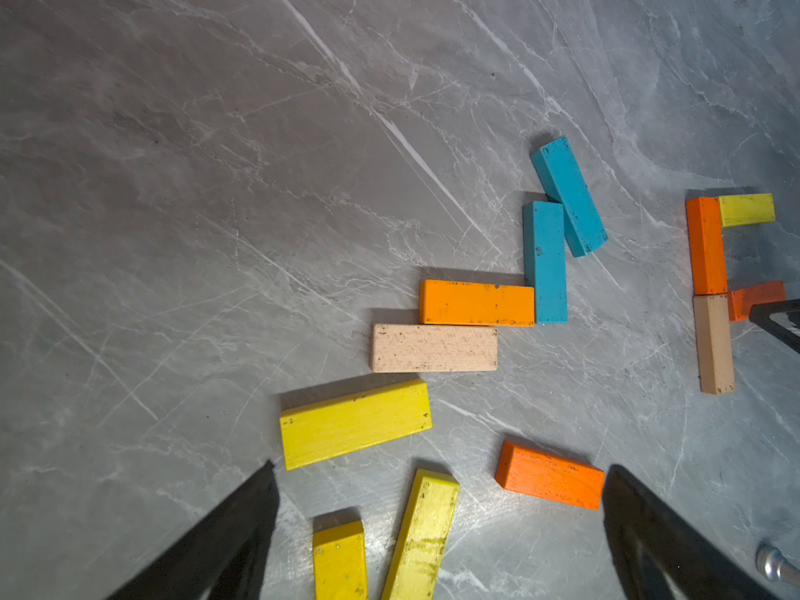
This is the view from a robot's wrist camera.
1. you're the gripper. is the orange plank at 709,267 less than 600 mm from your fingertips? (yes/no)
Yes
2. Am I supposed to move up or down in my camera frame to point at the yellow wooden plank at 339,557?
down
3. To center the gripper on the yellow wooden plank at 339,557, go left or right?
left
4. Tell me the gap between the fingertips and the orange block at 539,473. Give it in millimetres. No need to be exact.
180
5. Determine if the end effector, advanced 30 mm along its pointing direction, would still be short of the yellow wooden plank at 339,557. (yes/no)
Yes
